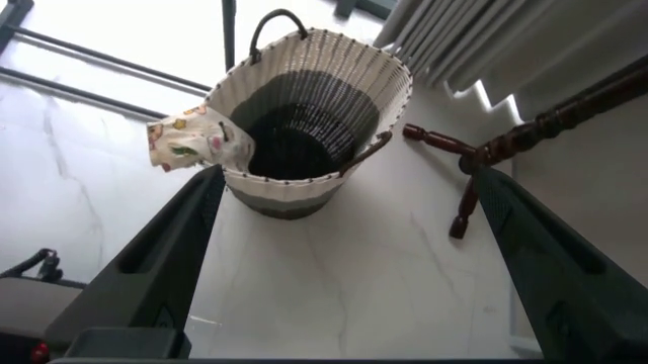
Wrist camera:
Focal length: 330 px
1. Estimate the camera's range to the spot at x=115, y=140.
approximately 100.2 cm
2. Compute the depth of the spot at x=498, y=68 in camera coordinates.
approximately 123.0 cm
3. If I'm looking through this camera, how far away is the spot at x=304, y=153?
approximately 110.2 cm
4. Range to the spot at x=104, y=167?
approximately 97.6 cm
